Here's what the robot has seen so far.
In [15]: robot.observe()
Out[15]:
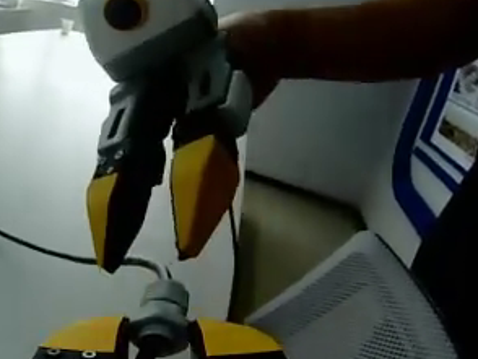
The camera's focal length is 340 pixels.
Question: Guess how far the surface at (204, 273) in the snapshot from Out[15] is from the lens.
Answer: approx. 39.8 centimetres

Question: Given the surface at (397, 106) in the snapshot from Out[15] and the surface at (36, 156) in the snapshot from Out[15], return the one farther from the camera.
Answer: the surface at (397, 106) in the snapshot from Out[15]

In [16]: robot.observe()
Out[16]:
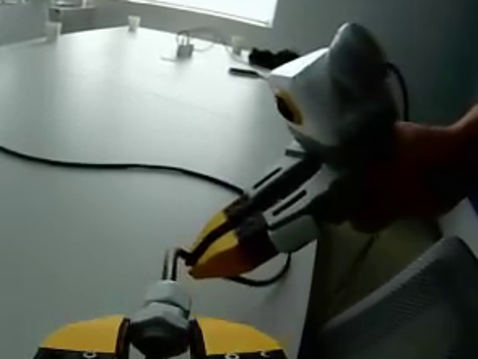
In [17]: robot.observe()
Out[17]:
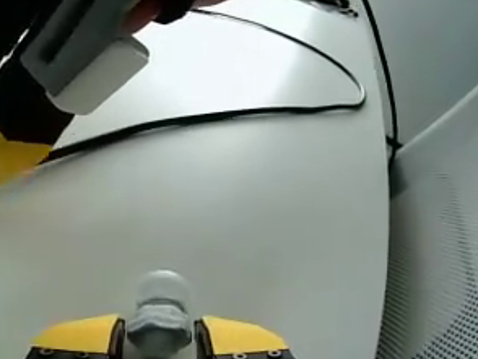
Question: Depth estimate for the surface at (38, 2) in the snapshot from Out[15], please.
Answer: approx. 226.1 centimetres

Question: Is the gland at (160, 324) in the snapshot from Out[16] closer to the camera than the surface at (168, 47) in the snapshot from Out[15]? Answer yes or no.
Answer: yes

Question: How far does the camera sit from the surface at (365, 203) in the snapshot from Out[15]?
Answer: approx. 258.3 centimetres

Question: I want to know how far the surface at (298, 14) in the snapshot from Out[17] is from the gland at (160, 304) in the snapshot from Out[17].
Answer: approx. 95.2 centimetres

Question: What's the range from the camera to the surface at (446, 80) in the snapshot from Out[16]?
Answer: approx. 207.5 centimetres

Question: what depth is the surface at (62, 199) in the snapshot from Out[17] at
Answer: approx. 15.8 centimetres

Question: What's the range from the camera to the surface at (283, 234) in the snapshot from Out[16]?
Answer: approx. 22.1 centimetres

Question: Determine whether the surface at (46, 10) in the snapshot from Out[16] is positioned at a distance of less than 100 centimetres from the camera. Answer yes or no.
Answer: no

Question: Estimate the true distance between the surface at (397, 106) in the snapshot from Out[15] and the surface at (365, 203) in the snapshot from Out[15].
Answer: approx. 77.9 centimetres

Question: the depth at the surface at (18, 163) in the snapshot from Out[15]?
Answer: approx. 44.4 centimetres

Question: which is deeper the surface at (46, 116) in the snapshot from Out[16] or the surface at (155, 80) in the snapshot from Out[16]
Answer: the surface at (155, 80) in the snapshot from Out[16]

